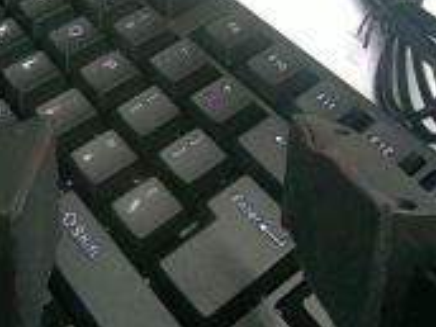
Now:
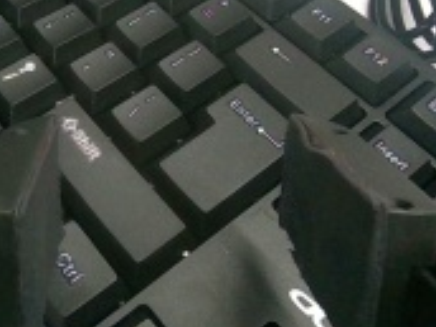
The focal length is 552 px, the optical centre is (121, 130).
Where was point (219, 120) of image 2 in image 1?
[220, 216]
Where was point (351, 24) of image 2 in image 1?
[356, 108]
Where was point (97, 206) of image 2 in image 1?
[96, 310]
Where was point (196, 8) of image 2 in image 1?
[199, 93]
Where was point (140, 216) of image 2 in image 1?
[139, 321]
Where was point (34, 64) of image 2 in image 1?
hidden
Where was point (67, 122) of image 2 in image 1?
[67, 217]
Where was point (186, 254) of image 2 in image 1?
out of view
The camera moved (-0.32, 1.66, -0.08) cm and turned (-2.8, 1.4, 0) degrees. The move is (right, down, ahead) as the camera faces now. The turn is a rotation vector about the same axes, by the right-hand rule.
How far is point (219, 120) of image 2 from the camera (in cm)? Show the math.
Match in image 1: (220, 216)
Lens distortion: small
Corrected for the turn = (220, 216) rotated by (2.8, -1.4, 0) degrees = (206, 188)
Parallax in y = 188 - 120 = 68 px
Pixels from centre = 188 - 130 = 58 px
Depth = (focal length · move down - pixels from centre · move ahead) / parallax = (552 · 1.66 - 58 · (-0.08)) / 68 = (916.32 - (-4.64)) / 68 = 920.96 / 68 = 13.5 cm
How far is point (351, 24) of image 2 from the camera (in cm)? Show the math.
Match in image 1: (356, 108)
Lens distortion: small
Corrected for the turn = (356, 108) rotated by (2.8, -1.4, 0) degrees = (341, 81)
Parallax in y = 81 - 24 = 57 px
Pixels from centre = 81 - 130 = -49 px
Depth = (focal length · move down - pixels from centre · move ahead) / parallax = (552 · 1.66 - (-49) · (-0.08)) / 57 = (916.32 - 3.92) / 57 = 912.4 / 57 = 16.0 cm
